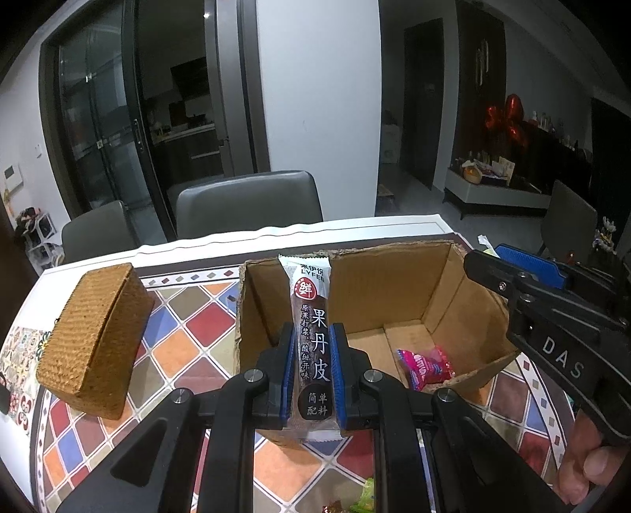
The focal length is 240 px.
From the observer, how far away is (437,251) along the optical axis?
0.794 feet

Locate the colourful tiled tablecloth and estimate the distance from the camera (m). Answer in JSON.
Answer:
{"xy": [189, 336], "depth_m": 0.334}

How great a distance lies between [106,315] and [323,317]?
0.329 m

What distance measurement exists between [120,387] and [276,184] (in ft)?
1.726

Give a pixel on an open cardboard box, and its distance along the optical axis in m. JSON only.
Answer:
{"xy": [371, 284], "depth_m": 0.262}

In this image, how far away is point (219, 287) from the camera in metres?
0.415

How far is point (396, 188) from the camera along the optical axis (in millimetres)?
2458

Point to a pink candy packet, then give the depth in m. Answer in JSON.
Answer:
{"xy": [424, 367], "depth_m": 0.236}

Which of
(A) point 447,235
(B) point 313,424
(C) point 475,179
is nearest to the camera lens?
(B) point 313,424

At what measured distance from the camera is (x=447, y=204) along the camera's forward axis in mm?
2178

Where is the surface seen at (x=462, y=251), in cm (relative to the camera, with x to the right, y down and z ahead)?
(16.3, -1.8, 22.7)

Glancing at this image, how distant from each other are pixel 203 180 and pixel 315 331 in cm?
332.6

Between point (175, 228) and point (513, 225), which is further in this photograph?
point (513, 225)

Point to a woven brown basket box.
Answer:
[95,339]

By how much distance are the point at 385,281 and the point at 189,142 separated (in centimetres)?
330.5

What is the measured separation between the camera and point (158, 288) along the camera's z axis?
41.9 cm

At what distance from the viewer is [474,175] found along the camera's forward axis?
164.6 centimetres

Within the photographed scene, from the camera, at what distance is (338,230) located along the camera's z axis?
0.538m

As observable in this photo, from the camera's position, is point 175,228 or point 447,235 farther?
point 175,228

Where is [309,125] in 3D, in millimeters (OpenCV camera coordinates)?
(-15, -702, 1045)

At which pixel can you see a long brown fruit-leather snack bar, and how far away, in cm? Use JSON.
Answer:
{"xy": [312, 328], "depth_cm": 11.0}

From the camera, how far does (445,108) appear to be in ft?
5.772
